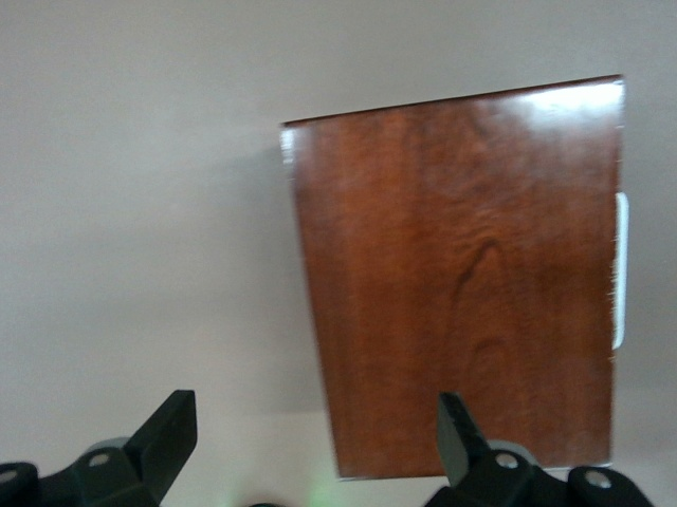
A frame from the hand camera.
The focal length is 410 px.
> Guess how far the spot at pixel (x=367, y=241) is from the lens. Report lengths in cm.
34.5
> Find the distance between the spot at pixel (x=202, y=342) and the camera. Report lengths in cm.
62.2
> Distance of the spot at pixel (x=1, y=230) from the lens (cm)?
60.5
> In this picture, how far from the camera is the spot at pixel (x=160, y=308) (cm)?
61.4
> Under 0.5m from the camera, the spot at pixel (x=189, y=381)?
Nope
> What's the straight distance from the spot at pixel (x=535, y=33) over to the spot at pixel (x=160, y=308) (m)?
0.623
